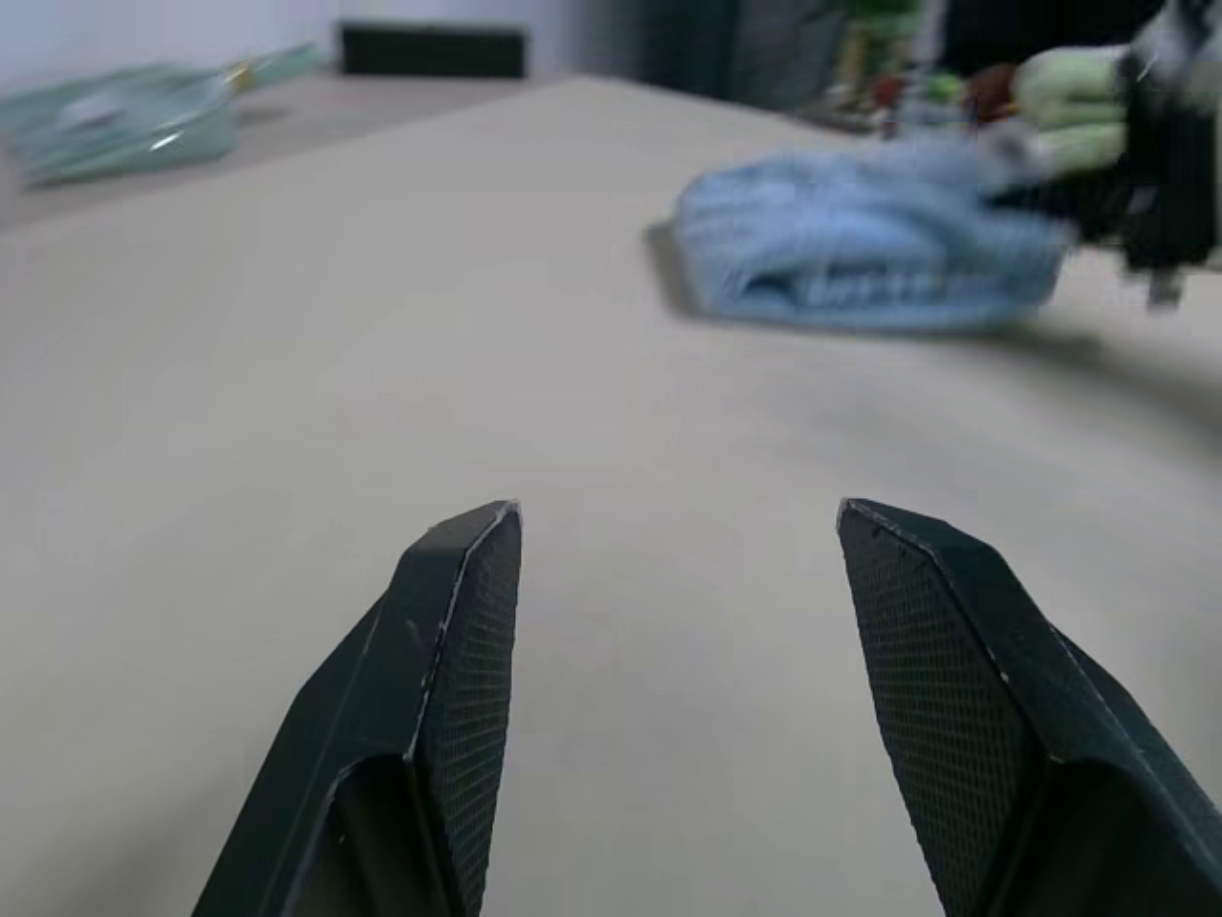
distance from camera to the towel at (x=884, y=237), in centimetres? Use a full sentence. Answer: Seen from the camera, the towel at (x=884, y=237) lies at a depth of 34.5 centimetres.
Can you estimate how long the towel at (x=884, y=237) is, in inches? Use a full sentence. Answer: Along its longest axis, the towel at (x=884, y=237) measures 6.7 inches.
